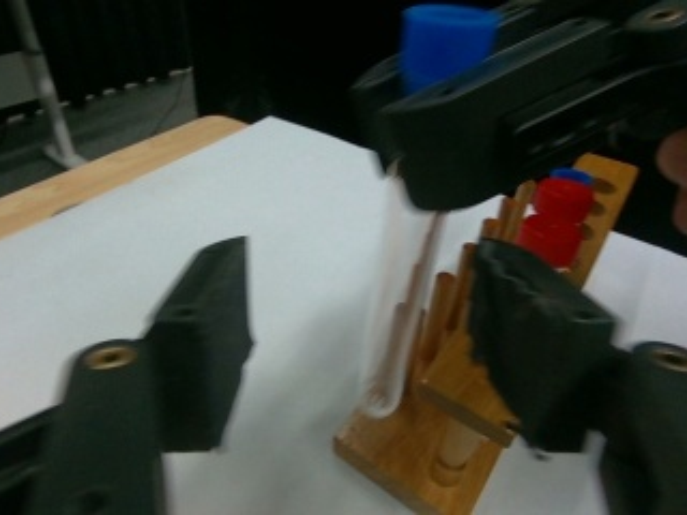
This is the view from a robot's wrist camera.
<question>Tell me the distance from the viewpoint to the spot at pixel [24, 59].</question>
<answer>1414 millimetres</answer>
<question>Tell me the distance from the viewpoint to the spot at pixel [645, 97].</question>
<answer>86 millimetres</answer>
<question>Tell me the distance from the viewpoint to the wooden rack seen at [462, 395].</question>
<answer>164 millimetres</answer>
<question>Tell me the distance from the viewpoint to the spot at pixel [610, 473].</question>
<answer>70 millimetres</answer>
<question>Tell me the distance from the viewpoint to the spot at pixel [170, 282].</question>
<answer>320 millimetres</answer>
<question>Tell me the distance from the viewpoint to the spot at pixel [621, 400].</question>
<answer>69 millimetres</answer>
